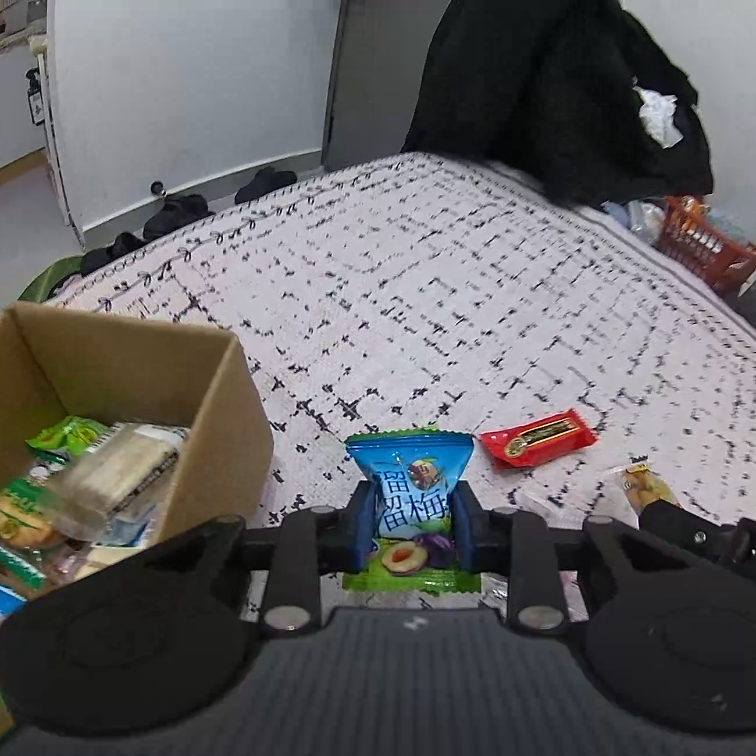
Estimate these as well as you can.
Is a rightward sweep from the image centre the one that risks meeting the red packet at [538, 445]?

yes

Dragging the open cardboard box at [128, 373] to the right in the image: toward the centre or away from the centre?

toward the centre

